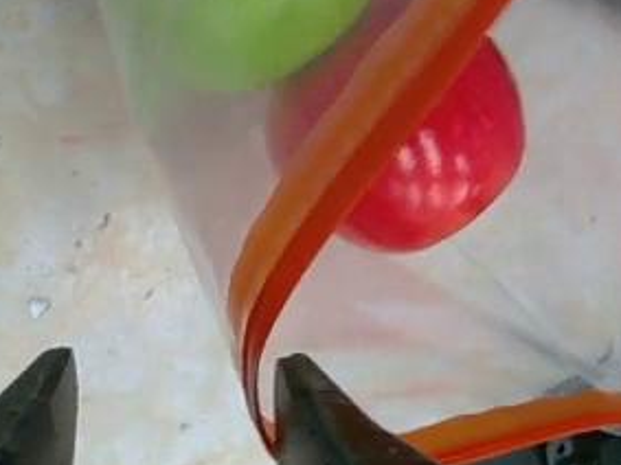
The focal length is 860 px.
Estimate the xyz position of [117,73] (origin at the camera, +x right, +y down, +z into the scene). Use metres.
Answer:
(-0.075, -0.062, 0.329)

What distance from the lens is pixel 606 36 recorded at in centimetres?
48.4

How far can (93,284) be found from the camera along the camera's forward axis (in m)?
0.34

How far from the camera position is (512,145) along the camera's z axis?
28.7 centimetres

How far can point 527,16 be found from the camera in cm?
44.9

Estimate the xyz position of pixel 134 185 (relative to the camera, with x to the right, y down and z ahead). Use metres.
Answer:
(-0.071, -0.019, 0.342)

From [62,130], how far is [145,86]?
0.122 ft

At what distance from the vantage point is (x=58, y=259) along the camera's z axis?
32.9 centimetres

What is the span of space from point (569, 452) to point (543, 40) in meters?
0.23

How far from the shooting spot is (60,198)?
1.066ft

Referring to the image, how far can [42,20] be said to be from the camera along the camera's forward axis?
31.1 centimetres

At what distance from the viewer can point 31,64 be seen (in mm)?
311

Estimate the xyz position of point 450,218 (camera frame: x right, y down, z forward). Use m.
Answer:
(0.043, -0.004, 0.281)

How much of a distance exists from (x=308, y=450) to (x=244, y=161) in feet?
0.87

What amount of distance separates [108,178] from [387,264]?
0.494ft

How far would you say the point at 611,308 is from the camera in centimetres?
52.6

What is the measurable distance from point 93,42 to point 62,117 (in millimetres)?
31
